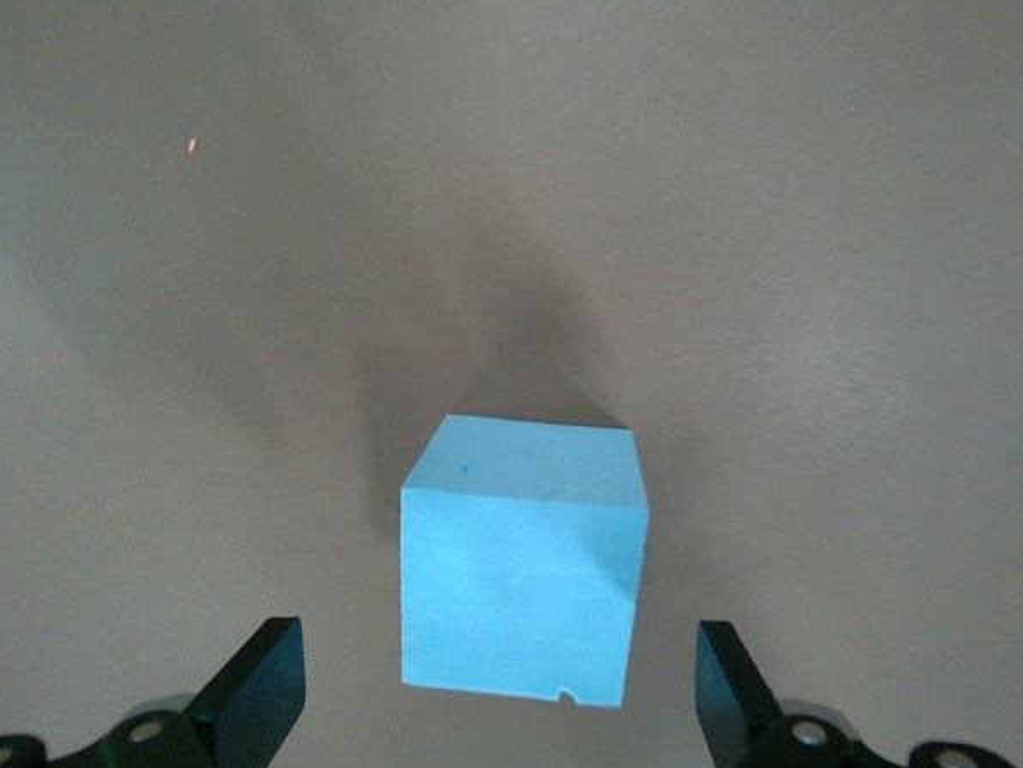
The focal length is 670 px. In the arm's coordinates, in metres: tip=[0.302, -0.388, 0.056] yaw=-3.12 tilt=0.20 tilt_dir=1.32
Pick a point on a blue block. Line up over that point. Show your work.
Blue block: at (523, 563)
Where the gripper would land: (503, 638)
Gap right in the image ~ 0.005 m
Gap up in the image ~ 0.022 m
Image right, in the arm's axes = (cos(yaw), sin(yaw)) = (cos(-3.12), sin(-3.12)) = (-1.000, -0.022)
Image up, in the arm's axes = (-sin(yaw), cos(yaw)) = (0.022, -1.000)
Move = gap right * image right + gap up * image up = 0.005 * (-1.000, -0.022) + 0.022 * (0.022, -1.000) = (-0.005, -0.022) m
Goal = tip + move = (0.302, -0.388) + (-0.005, -0.022) = (0.297, -0.410) m
Length of the move = sqrt((-0.005)**2 + (-0.022)**2) = 0.023 m
Lined up to begin with (within 0.02 m)? 0.023 >= 0.02, so no
